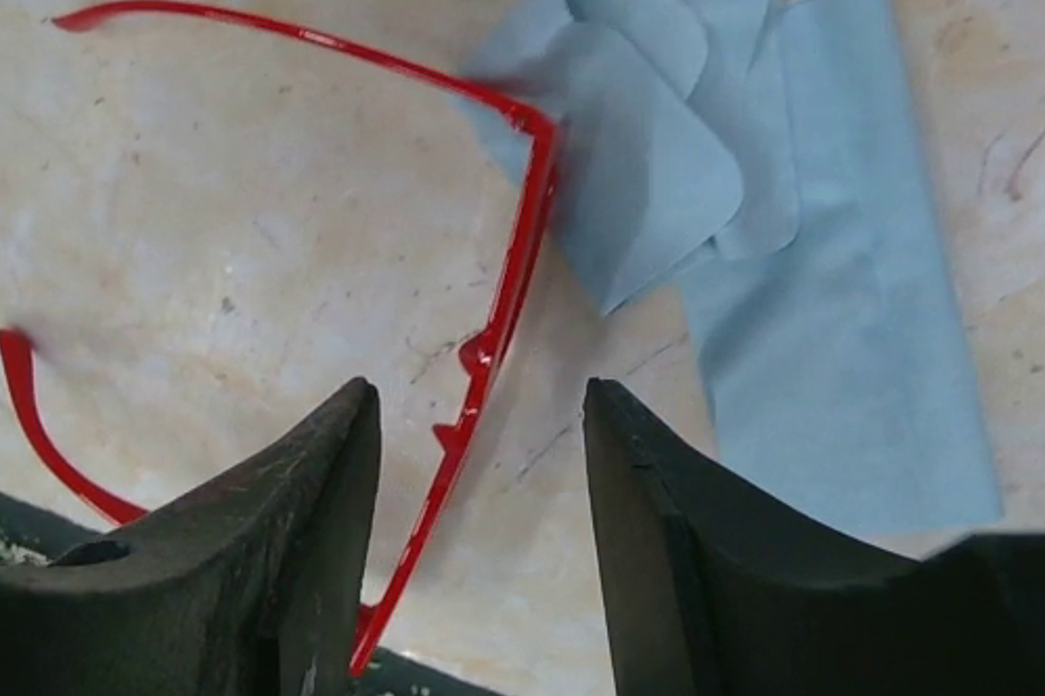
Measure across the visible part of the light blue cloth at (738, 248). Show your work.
Physical size ≈ 8.5 cm
Opposite edges: (583, 284), (932, 205)
Apparent size = √((932 - 583)² + (284 - 205)²) = 358 px
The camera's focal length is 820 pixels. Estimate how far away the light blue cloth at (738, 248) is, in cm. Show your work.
Depth = focal length · physical size / apparent size = 820 · 8.5 / 358 = 19.5 cm
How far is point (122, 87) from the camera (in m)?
0.237
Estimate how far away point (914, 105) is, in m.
0.198
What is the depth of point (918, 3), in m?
0.195
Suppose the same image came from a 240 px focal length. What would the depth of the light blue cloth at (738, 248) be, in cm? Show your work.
Depth = focal length · physical size / apparent size = 240 · 8.5 / 358 = 5.7 cm
